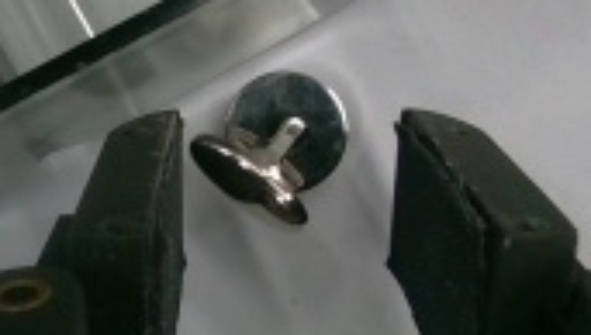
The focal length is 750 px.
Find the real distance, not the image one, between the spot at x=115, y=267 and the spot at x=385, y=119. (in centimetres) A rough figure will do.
6 cm
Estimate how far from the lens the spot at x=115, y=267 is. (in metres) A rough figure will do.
0.06 m
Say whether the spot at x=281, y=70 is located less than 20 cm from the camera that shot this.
Yep
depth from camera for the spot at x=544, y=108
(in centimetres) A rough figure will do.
12 cm
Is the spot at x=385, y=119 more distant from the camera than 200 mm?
Nope
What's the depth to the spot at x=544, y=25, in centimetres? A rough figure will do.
13 cm
